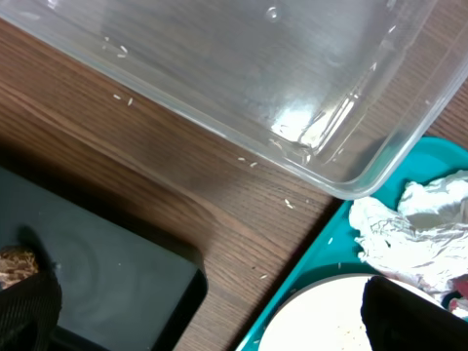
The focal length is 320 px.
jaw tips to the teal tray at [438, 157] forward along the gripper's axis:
7in
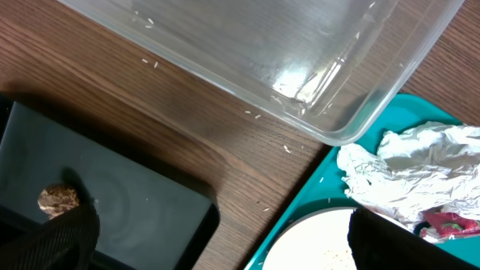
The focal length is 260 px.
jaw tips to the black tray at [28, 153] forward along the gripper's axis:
7in
